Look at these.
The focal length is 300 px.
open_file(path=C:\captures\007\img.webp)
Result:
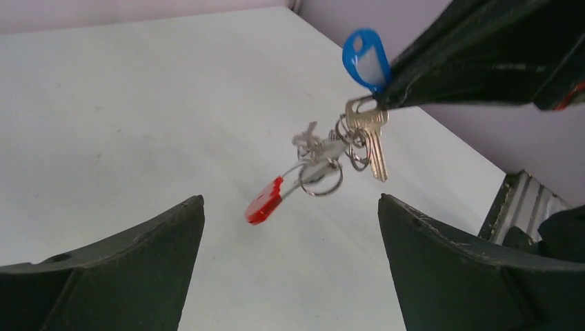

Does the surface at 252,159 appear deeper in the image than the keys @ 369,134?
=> Yes.
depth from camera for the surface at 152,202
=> Roughly 13.7 inches from the viewpoint.
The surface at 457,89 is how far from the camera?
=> It's about 6.2 inches away.
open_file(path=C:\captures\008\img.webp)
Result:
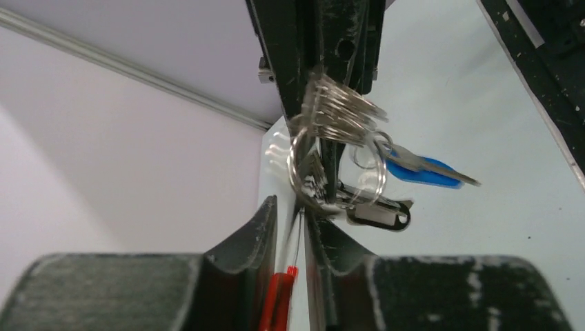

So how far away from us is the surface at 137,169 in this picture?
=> 29.9 inches, roughly.
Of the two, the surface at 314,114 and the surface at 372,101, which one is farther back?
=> Probably the surface at 372,101.
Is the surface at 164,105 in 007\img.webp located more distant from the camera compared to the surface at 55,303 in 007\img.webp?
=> Yes.
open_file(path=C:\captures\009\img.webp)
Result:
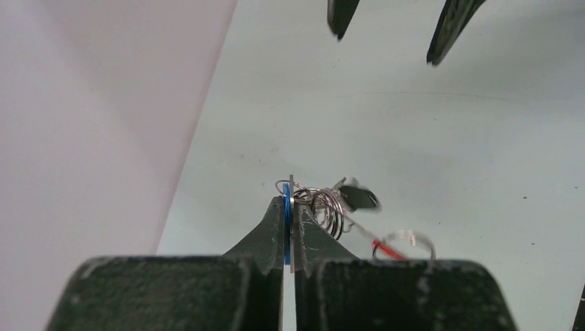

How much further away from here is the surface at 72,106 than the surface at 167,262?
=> Around 19.8 inches, I think.
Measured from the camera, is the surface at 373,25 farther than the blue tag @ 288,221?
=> Yes.
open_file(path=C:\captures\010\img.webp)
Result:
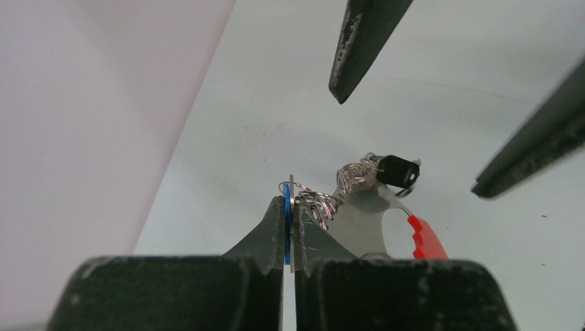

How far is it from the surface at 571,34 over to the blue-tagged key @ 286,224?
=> About 15.1 inches apart.
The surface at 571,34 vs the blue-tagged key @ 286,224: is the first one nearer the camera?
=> No.
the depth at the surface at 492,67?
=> Estimated at 13.4 inches.
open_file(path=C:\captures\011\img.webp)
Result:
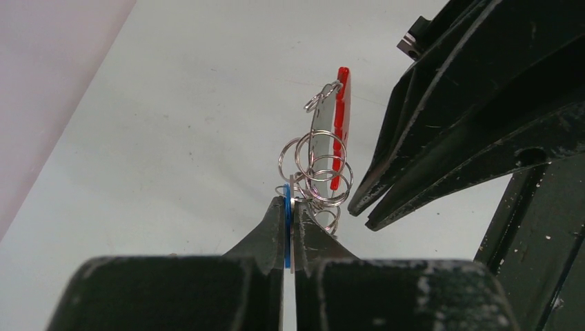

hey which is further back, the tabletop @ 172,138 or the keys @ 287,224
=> Farther: the tabletop
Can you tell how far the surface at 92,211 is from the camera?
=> Close to 20.1 inches.
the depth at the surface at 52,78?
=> About 20.4 inches from the camera.
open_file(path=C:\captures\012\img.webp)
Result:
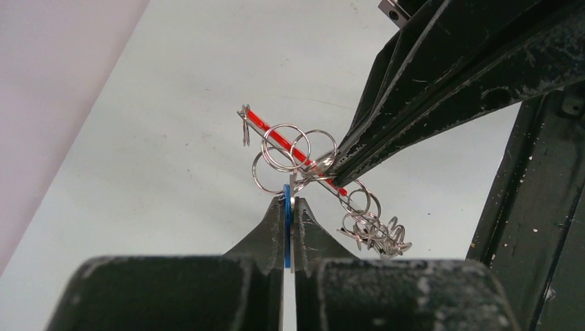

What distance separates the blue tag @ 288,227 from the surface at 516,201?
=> 15.2 inches
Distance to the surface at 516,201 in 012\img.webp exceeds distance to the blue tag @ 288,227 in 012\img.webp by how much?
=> Roughly 10.4 inches.
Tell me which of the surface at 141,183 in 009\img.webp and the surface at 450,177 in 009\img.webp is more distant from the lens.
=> The surface at 141,183 in 009\img.webp is the farther one.
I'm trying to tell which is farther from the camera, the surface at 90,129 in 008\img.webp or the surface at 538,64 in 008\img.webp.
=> The surface at 90,129 in 008\img.webp is further away.
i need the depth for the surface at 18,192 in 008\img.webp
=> Depth: 23.7 inches.
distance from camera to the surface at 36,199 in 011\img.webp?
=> It's about 21.5 inches away.
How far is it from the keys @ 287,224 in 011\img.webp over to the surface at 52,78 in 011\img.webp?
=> Close to 24.2 inches.
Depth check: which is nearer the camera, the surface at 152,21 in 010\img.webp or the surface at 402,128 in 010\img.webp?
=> That would be the surface at 402,128 in 010\img.webp.
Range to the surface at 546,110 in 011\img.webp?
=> 3.6 inches.
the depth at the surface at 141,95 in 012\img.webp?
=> Somewhere near 22.4 inches.
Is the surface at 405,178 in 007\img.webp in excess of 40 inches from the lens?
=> No.
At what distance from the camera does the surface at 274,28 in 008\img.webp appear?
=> It's roughly 5.3 inches from the lens.
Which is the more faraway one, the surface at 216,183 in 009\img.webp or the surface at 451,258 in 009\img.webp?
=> The surface at 216,183 in 009\img.webp is more distant.
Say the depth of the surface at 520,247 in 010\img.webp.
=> Looks like 11.6 inches.
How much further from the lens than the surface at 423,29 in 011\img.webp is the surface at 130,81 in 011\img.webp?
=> Close to 15.6 inches.
